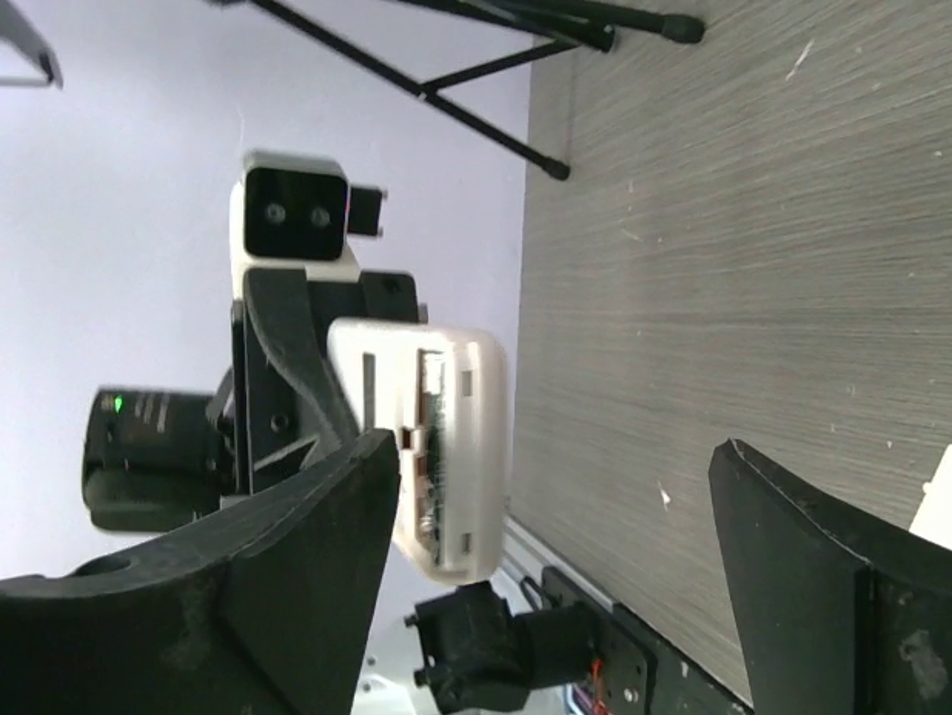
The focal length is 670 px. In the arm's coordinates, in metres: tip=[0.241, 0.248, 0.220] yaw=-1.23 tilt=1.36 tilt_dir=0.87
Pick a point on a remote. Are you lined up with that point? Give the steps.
Remote: at (435, 432)
Spot straight below the gripper: (553, 447)
Gap right in the image ≈ -0.001 m
Gap up in the image ≈ 0.003 m
Image right, in the arm's axes = (cos(yaw), sin(yaw)) = (cos(-1.23), sin(-1.23)) = (0.334, -0.942)
Image up, in the arm's axes = (-sin(yaw), cos(yaw)) = (0.942, 0.334)
Move = gap right * image right + gap up * image up = -0.001 * (0.334, -0.942) + 0.003 * (0.942, 0.334) = (0.002, 0.002) m
New position = tip + move = (0.241, 0.248) + (0.002, 0.002) = (0.243, 0.250) m
Distance to move = sqrt(0.002^2 + 0.002^2) = 0.003 m
Lined up (within 0.02 m)? 0.003 < 0.02, so yes
